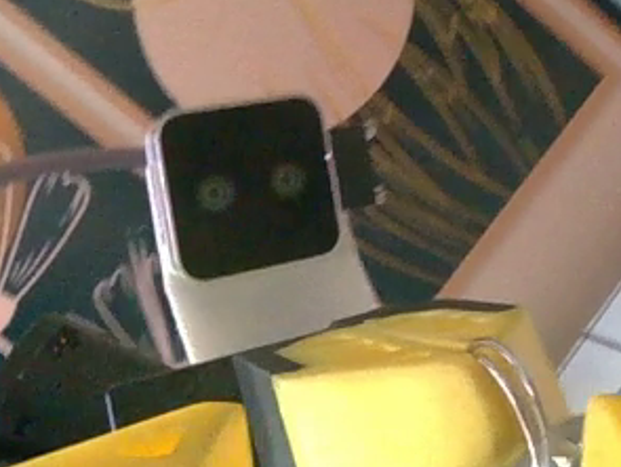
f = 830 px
Looking at this photo, what's the depth of the surface at (55, 36)?
1) 139.0 cm
2) 72.0 cm
-> 2
is the surface at (209, 377) closer than 30 cm to the camera
1) Yes
2) No
-> 1
Tell which is farther away: the surface at (306, 104) or the surface at (285, 30).
1) the surface at (285, 30)
2) the surface at (306, 104)
-> 1
Not the pixel distance, the real one: how far is the surface at (285, 30) from the surface at (137, 400)?
1) 41.4 cm
2) 28.9 cm
3) 59.4 cm
-> 3
quick check: the surface at (137, 400) or the surface at (167, 64) closer to cam?
1) the surface at (137, 400)
2) the surface at (167, 64)
-> 1
